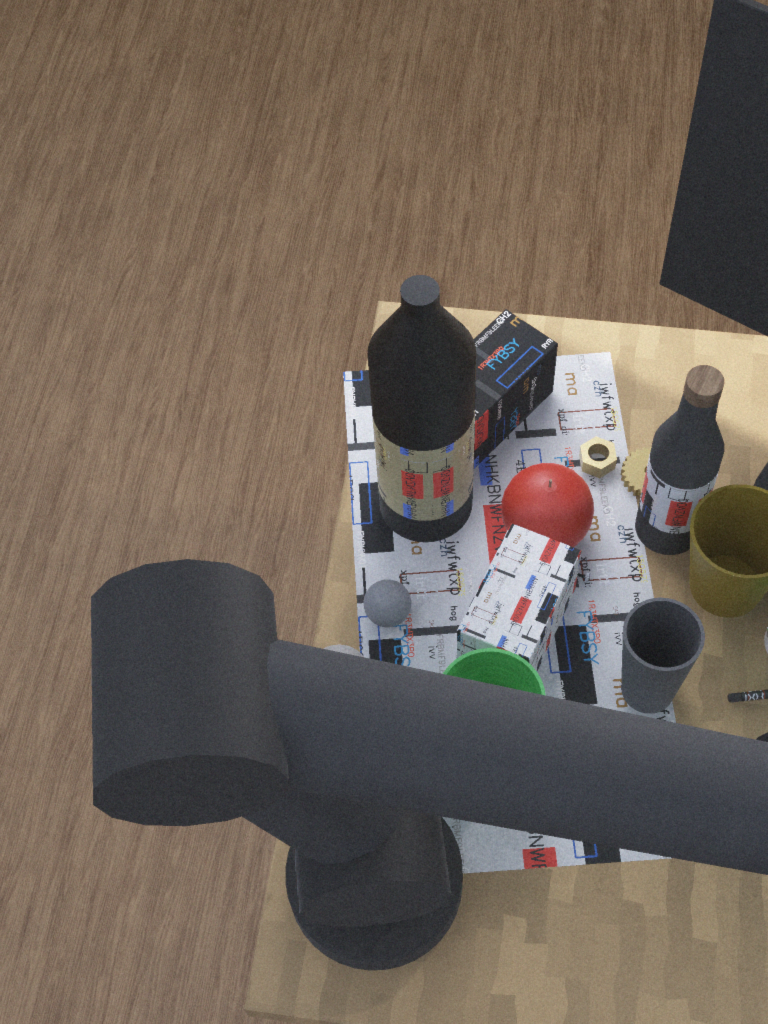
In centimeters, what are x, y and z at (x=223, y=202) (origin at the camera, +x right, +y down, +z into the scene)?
(-29.0, -56.0, 260.5)

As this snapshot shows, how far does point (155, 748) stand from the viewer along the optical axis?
75.1cm

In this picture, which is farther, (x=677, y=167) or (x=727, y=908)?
(x=677, y=167)

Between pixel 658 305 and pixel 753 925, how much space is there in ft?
4.841

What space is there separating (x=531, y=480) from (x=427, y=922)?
394mm

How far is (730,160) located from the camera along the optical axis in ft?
3.764

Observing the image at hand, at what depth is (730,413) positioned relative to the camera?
1.398 metres

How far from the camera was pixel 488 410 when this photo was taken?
1.316 meters

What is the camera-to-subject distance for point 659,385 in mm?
1419

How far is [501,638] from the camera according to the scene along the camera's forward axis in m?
1.201

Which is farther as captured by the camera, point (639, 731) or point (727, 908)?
point (727, 908)

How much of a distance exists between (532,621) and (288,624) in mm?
996

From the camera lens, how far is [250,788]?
0.798 m

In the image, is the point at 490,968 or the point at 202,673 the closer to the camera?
the point at 202,673

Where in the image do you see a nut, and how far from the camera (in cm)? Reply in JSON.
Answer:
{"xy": [598, 448], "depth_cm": 137.3}

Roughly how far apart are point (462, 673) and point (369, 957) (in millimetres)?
239

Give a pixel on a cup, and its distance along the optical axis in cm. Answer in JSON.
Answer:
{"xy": [659, 645], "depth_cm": 123.0}

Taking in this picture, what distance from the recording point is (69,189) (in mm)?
2637

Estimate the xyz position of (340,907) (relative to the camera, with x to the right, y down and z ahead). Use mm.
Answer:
(-31, 280, 1018)
